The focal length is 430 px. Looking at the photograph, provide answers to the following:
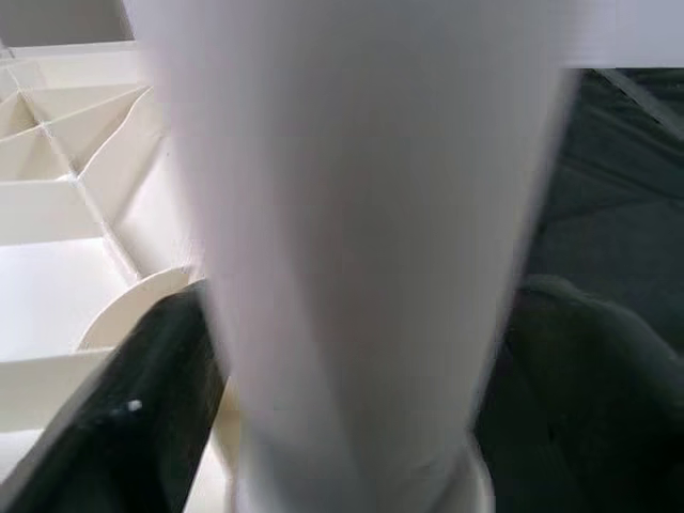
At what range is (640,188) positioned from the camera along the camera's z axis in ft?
0.972

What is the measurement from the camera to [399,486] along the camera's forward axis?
6.5cm

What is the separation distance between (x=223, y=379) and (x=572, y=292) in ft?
0.202

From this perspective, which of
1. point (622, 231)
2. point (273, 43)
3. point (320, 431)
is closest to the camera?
point (273, 43)

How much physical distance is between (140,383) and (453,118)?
5.1 cm

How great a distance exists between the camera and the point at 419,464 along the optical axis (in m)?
0.063

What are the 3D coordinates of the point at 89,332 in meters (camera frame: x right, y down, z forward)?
(-0.086, 0.028, 0.147)

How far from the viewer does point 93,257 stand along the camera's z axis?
0.231 m

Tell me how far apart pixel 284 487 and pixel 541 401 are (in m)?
0.046

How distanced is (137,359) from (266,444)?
0.024 metres

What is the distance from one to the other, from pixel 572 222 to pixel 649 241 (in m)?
0.041

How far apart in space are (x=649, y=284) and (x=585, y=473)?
0.190 meters

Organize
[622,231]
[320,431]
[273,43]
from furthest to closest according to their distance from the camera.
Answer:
1. [622,231]
2. [320,431]
3. [273,43]

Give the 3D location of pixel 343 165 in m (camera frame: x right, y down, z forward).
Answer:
(0.000, -0.009, 0.046)

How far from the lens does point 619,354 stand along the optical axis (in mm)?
63

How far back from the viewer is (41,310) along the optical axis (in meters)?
0.196

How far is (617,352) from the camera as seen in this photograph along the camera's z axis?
0.209ft

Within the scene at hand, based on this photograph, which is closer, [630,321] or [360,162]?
[360,162]

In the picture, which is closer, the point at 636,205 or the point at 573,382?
the point at 573,382

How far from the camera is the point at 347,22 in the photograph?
0.037m

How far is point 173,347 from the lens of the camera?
6.4 cm

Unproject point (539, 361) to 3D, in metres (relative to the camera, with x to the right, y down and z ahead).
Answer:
(0.035, 0.020, 0.077)

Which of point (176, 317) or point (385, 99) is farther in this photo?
point (176, 317)
